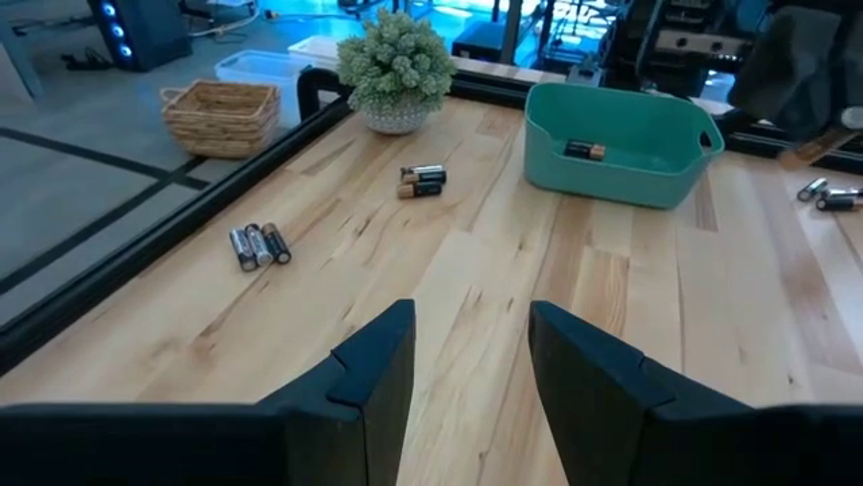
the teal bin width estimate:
0.186 meters
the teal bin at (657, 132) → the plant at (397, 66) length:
0.335 meters
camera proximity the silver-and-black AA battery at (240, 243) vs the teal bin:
the silver-and-black AA battery
